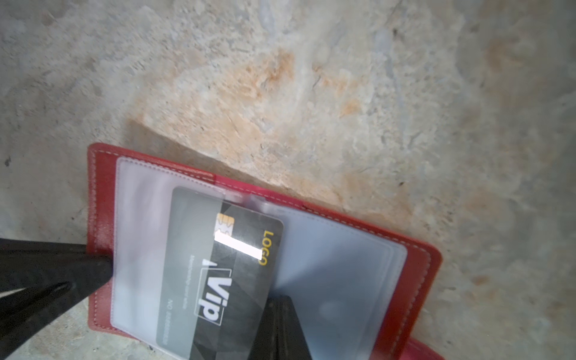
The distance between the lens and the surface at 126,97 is 107 mm.
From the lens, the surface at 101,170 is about 112 mm away.
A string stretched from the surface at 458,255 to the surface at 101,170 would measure 178 mm.
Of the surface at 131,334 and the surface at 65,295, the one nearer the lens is the surface at 65,295.
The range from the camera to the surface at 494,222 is 79 mm.
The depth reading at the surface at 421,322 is 90 mm.
